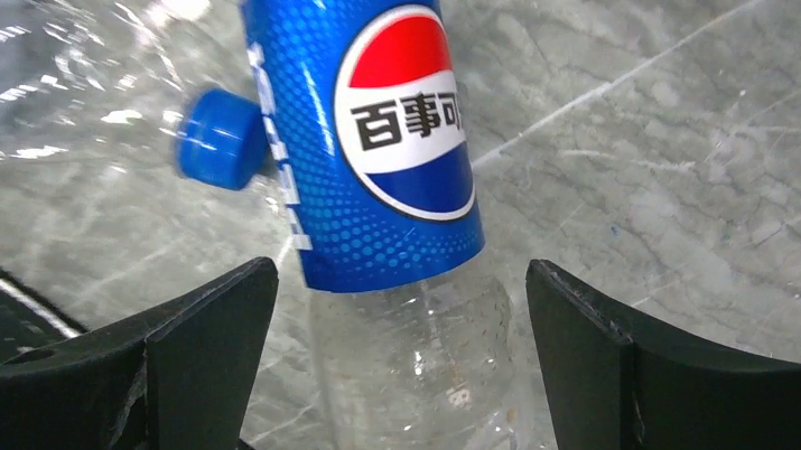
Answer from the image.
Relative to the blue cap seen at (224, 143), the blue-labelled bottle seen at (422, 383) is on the right in the image.
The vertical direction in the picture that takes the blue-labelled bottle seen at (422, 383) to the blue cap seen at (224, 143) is up.
